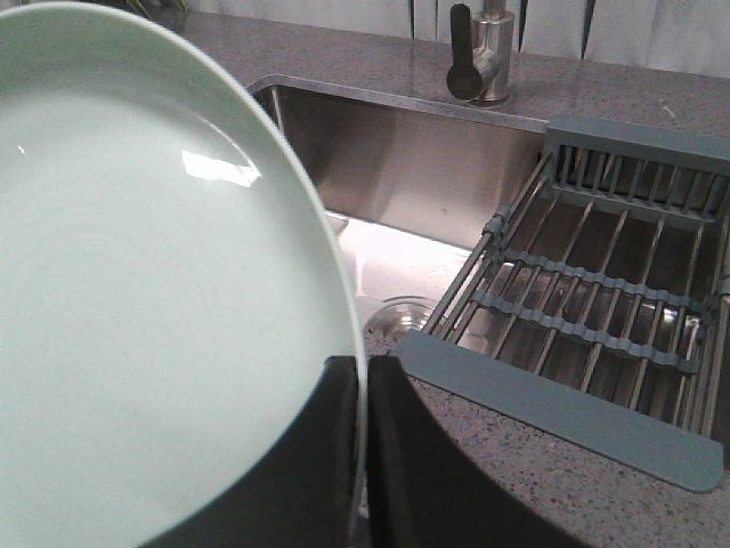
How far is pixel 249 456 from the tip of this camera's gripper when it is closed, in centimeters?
4.0

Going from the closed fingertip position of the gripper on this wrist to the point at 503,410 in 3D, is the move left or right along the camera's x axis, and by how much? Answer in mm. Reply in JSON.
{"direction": "right", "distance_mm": 76}

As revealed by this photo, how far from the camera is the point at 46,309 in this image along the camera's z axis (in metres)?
0.151

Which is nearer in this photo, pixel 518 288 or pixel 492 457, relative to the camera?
pixel 492 457

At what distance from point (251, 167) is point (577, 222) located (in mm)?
510

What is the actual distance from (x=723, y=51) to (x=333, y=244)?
687 mm

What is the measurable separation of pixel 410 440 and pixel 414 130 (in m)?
0.617

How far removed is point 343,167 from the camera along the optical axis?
0.768 metres

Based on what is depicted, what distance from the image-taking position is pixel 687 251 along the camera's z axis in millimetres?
536

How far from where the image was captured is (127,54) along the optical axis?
139 mm

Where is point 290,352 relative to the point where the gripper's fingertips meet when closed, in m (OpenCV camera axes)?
(-0.018, -0.006, 0.019)

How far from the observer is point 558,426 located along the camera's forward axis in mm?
298

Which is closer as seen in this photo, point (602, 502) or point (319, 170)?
point (602, 502)

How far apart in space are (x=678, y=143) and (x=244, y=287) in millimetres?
527

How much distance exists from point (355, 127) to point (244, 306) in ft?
2.076

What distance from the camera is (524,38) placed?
2.382ft

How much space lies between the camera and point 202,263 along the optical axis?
141 millimetres

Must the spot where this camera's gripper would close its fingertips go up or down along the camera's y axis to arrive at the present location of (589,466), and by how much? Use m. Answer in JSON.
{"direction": "down", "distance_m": 0.075}

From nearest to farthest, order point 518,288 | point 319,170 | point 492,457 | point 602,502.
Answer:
point 602,502 < point 492,457 < point 518,288 < point 319,170

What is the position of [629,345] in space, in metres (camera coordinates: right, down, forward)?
(0.209, 0.071, 0.446)

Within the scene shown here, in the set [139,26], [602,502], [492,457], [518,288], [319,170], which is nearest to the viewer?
[139,26]

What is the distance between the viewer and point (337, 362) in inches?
3.75

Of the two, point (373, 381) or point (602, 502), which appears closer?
point (373, 381)

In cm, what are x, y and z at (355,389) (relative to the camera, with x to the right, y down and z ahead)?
(-0.1, 2.2, 9.2)

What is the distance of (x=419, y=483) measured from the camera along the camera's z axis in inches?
2.83

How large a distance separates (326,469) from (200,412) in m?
0.082

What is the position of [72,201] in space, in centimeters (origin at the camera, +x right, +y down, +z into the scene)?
(-7.8, -1.4, 15.2)
